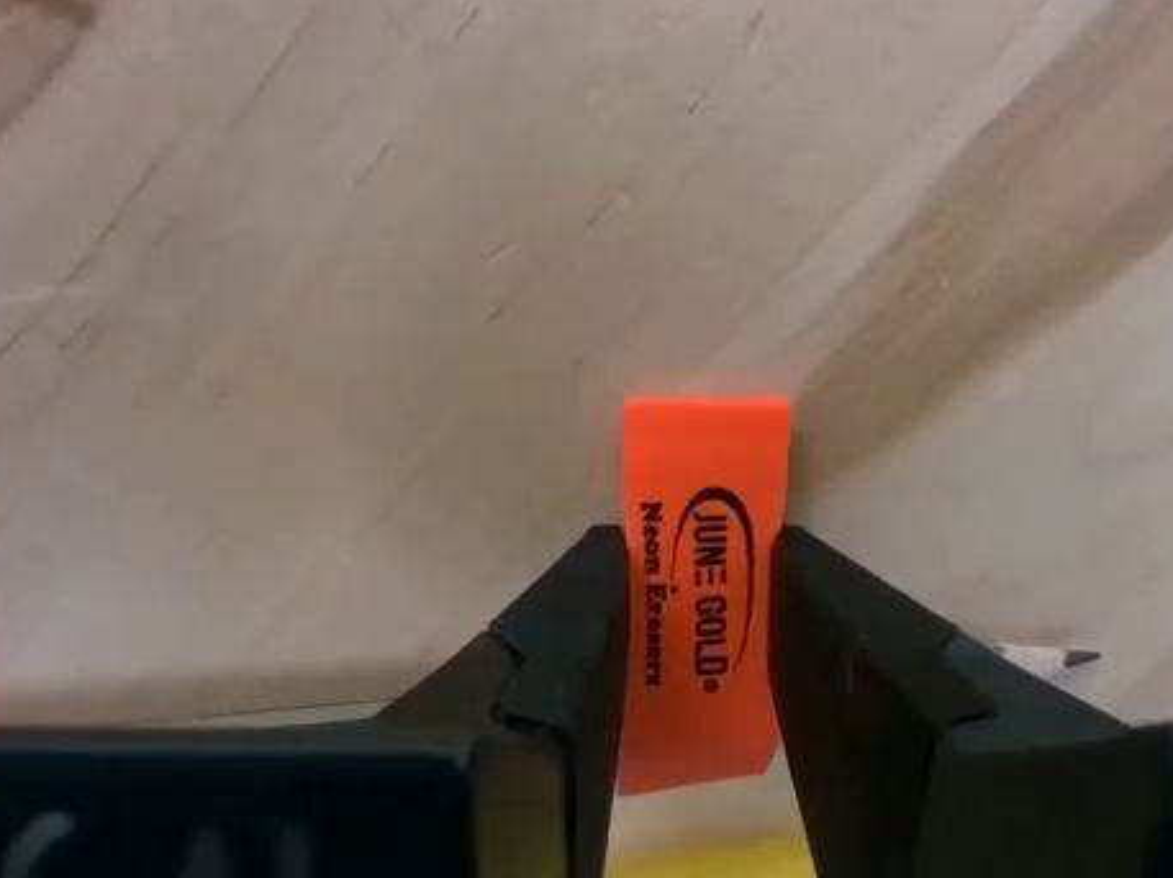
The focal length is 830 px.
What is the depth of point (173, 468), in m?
0.099
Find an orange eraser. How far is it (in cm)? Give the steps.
Location: (707, 445)
Edges: (701, 782), (707, 400)
Span in pixels = sqrt((707 - 701)^2 + (782 - 400)^2) = 382 px
Actual span: about 4.6 cm
Distance = focal length * actual span / span in pixels = 830 * 4.6 / 382 = 10.0 cm
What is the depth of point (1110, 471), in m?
0.119
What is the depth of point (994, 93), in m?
0.099
